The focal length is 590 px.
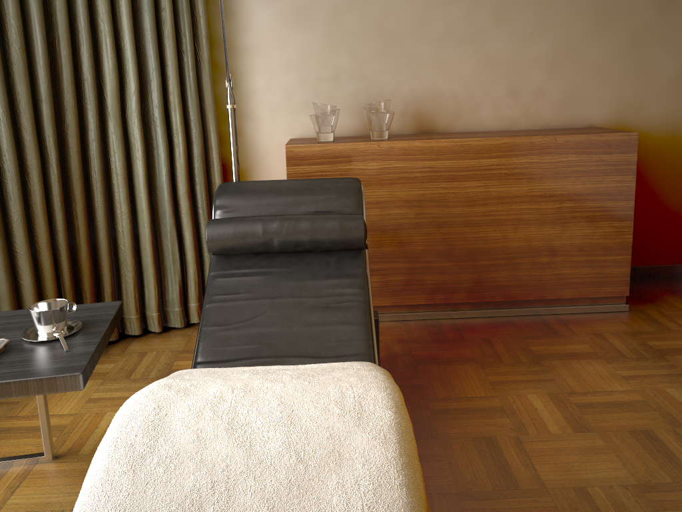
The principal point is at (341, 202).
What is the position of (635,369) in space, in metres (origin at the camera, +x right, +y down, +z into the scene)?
(1.19, 0.67, 2.37)

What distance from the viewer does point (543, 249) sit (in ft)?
9.45

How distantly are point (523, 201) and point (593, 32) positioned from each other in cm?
105

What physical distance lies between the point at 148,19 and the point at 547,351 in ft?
7.54

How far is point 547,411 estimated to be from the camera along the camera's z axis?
82.1 inches

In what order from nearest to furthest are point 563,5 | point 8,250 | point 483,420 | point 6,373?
point 6,373, point 483,420, point 8,250, point 563,5

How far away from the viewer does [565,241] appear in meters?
2.87

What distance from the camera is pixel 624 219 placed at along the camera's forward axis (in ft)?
9.38

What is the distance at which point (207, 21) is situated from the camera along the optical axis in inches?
113

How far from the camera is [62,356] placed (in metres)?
1.45

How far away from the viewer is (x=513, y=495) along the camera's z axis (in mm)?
1663

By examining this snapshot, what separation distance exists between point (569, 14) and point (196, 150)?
6.77ft

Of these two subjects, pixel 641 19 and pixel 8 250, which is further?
pixel 641 19

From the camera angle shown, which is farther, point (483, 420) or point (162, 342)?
point (162, 342)

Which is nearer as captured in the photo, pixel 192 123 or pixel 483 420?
pixel 483 420

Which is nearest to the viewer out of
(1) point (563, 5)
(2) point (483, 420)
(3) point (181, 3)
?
(2) point (483, 420)

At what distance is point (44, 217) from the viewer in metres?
2.41

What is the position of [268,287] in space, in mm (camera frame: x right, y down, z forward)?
(-250, 292, 2032)

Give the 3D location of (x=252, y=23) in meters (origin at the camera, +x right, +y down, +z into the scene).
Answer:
(-0.47, -0.94, 3.08)

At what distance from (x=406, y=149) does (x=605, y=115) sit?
48.4 inches

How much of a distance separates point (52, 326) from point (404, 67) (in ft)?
7.19

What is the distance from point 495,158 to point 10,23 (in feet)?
6.97

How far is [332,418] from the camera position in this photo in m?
1.16
